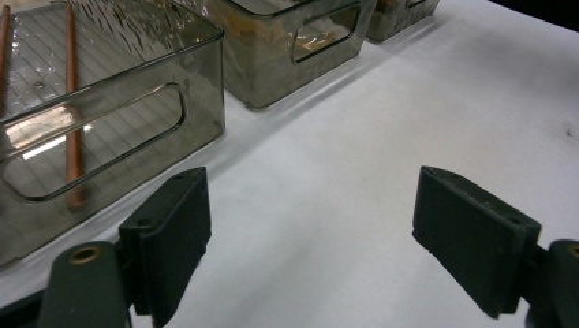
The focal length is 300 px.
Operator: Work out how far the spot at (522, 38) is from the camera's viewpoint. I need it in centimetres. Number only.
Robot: 38.5
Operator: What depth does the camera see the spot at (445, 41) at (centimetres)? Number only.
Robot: 35.6
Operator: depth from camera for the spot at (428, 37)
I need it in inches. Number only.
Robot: 14.0
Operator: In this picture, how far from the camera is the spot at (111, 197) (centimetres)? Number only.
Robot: 16.5
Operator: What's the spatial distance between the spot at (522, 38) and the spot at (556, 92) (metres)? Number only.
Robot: 0.116
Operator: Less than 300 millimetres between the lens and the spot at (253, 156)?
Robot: yes
